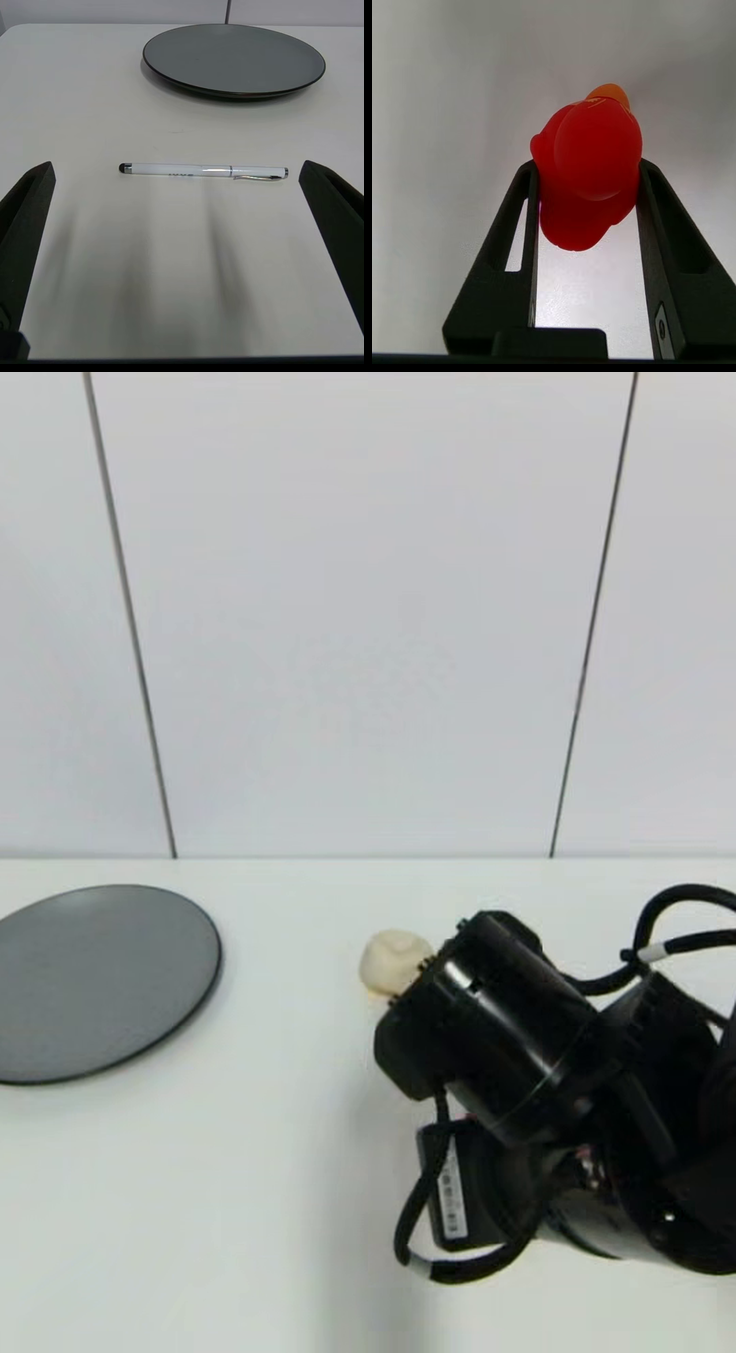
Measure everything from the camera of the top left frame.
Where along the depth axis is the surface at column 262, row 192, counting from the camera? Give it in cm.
27.0cm.
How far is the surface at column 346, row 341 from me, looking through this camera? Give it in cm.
18.1cm.
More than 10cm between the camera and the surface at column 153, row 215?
Yep.
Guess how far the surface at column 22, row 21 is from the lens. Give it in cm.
57.5cm.
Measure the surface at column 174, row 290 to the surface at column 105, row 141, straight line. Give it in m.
0.170m.
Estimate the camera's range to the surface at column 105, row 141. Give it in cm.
31.2cm.
